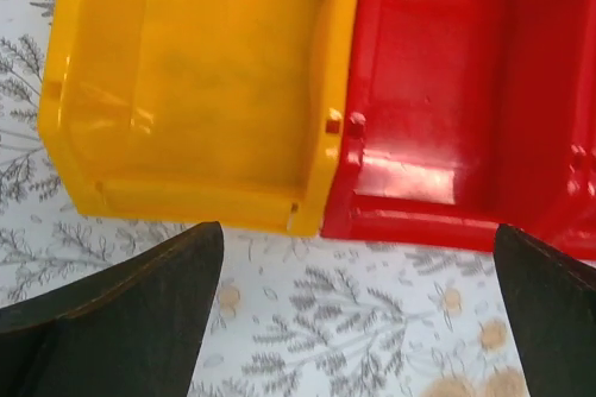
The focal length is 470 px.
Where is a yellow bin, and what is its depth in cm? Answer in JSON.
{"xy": [194, 92], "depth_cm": 26.8}
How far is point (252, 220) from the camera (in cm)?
24.3
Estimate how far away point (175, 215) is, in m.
0.237
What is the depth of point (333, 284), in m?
0.285
